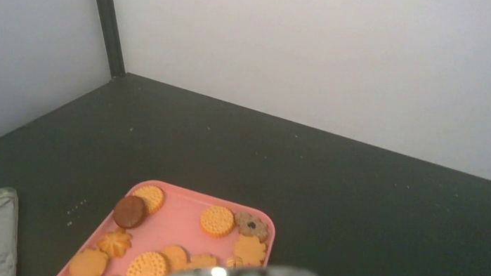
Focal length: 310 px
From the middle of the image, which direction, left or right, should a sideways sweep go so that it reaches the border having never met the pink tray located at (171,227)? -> right
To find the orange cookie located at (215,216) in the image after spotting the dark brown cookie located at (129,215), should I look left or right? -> right
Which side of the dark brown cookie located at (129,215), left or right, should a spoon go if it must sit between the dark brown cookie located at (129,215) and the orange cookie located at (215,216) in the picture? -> right
